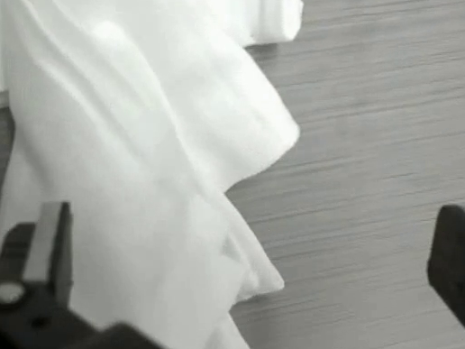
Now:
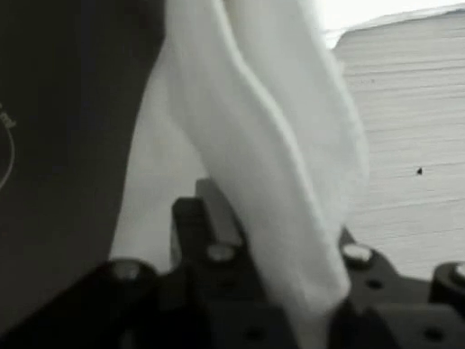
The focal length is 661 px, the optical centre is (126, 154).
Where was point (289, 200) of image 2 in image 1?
moved
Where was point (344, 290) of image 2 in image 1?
on the gripper
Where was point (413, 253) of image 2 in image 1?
out of view
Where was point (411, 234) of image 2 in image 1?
out of view
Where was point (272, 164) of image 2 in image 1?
moved
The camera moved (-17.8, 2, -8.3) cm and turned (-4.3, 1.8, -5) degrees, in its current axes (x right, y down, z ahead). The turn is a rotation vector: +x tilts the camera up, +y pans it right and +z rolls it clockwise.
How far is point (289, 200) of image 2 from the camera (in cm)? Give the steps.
Same point in image 1: it moved, so can't triangulate
Depth ~ 12.9 cm
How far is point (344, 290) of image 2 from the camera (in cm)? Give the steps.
Same point in image 1: it moves with the camera, so can't triangulate
Depth ~ 12.1 cm
